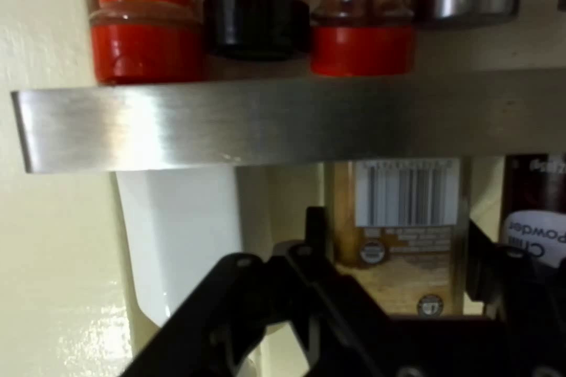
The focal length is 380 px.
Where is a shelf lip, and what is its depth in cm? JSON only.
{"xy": [289, 122], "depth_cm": 11.5}
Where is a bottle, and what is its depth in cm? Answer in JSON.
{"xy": [402, 262], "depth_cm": 13.3}
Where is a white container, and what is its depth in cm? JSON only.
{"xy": [184, 231], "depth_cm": 14.5}
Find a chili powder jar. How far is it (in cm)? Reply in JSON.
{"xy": [556, 231], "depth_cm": 13.6}
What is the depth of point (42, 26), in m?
0.173
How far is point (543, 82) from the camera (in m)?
0.113
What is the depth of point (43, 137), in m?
0.114
